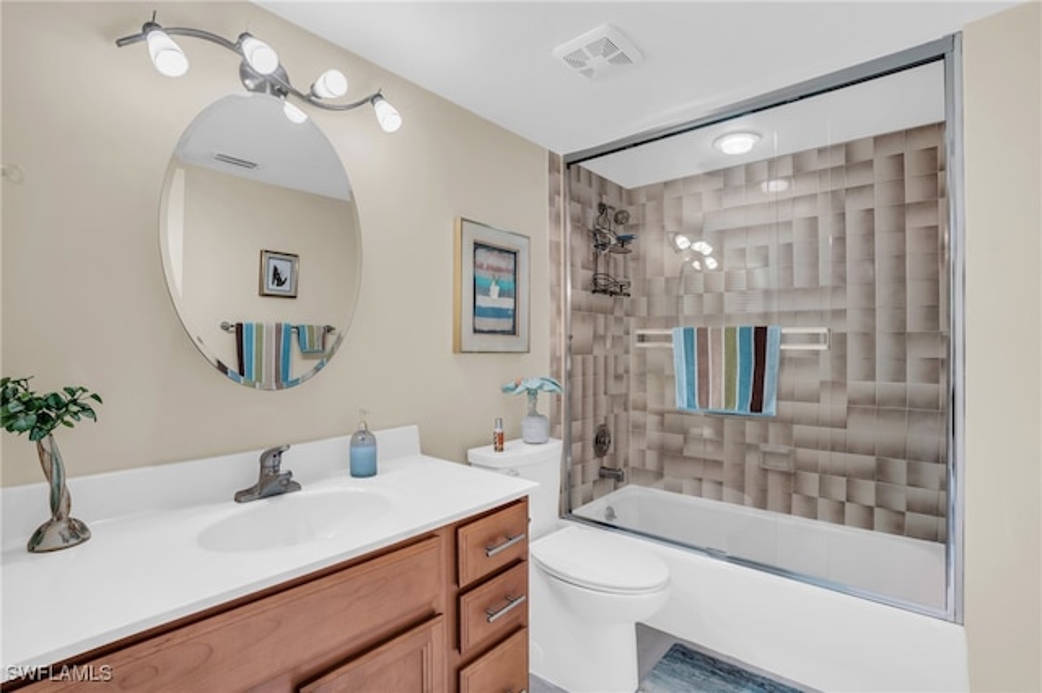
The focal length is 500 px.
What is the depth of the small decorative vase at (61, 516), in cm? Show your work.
Edges: (36, 441), (76, 546)
Actual size ≈ 23.1 cm
Size in the image = √((76 − 36)² + (546 − 441)²) = 112 px
Depth = focal length × actual size / size in the image = 500 × 23.1 / 112 = 103.1 cm
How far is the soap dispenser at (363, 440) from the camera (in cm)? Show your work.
Edges: (363, 410), (363, 478)
Actual size ≈ 21.0 cm
Size in the image = 478 − 410 = 68 px
Depth = focal length × actual size / size in the image = 500 × 21.0 / 68 = 154.4 cm
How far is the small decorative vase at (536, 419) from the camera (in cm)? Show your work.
Edges: (535, 390), (535, 445)
Actual size ≈ 24.2 cm
Size in the image = 445 − 390 = 55 px
Depth = focal length × actual size / size in the image = 500 × 24.2 / 55 = 220.0 cm
